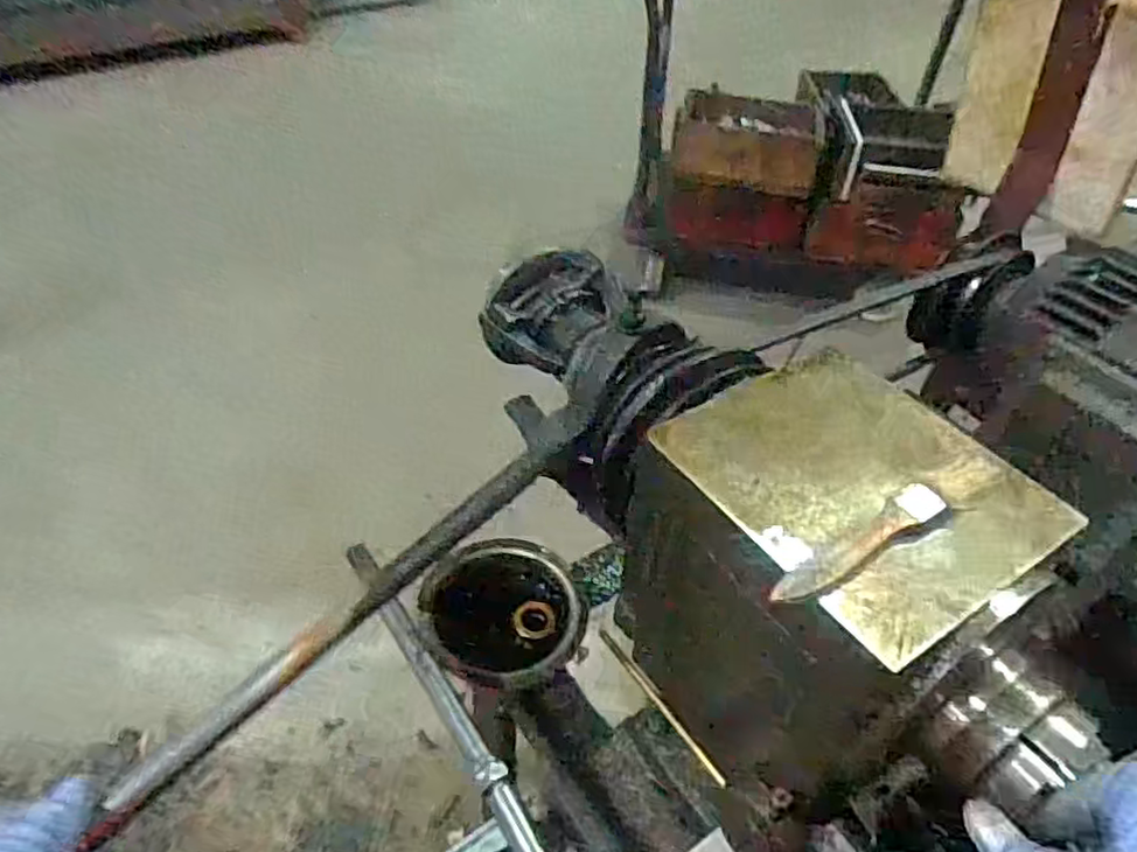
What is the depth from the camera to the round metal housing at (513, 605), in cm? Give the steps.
Edges: (418, 611), (589, 611)
True span parallel to the image plane ≈ 14.1 cm
Apparent span = 589 - 418 = 171 px
Focal length ≈ 780 px
Distance from the camera = focal length × true span / apparent span = 780 × 14.1 / 171 = 64.3 cm
